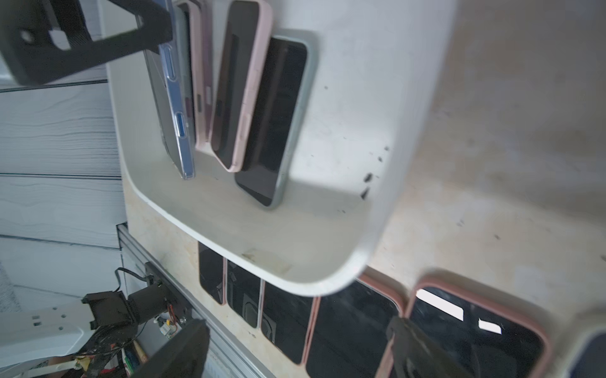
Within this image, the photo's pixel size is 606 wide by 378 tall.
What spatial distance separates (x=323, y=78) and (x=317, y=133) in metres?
0.04

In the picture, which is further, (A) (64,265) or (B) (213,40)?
(A) (64,265)

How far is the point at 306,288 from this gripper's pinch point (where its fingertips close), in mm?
34

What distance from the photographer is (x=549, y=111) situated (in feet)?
0.36

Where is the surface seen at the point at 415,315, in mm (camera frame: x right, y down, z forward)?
(88, 83, 161)

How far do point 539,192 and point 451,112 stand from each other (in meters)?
0.06

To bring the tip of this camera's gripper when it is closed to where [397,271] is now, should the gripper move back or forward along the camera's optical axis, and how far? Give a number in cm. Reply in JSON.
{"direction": "forward", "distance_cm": 7.8}

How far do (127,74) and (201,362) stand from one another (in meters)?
0.32

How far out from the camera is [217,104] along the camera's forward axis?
224 millimetres

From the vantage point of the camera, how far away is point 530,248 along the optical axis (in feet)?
0.41

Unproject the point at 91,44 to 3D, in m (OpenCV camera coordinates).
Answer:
(-0.110, -0.076, 0.112)

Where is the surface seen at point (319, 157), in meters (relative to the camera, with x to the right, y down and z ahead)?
(0.018, -0.035, 0.199)

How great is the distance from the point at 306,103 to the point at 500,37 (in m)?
0.13

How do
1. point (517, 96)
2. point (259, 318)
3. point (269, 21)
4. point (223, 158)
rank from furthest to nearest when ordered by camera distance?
1. point (259, 318)
2. point (223, 158)
3. point (269, 21)
4. point (517, 96)

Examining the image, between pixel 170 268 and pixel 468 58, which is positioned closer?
pixel 468 58

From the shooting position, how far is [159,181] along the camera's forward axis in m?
0.27

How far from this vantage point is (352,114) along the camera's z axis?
0.17 meters

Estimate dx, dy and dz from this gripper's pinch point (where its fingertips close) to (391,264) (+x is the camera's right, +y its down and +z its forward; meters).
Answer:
(0.075, 0.001, 0.080)

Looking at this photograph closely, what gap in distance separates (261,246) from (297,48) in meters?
0.16

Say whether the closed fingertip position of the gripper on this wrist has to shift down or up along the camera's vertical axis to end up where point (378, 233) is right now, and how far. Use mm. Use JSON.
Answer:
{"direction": "up", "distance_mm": 35}

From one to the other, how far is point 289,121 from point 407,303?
175 mm

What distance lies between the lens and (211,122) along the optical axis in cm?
24.3

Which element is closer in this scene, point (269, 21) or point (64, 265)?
point (269, 21)

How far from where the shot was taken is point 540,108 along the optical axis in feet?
0.37

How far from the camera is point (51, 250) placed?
1.694 ft

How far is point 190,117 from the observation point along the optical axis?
0.24 metres

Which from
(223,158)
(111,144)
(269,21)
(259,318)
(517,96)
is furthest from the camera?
(111,144)
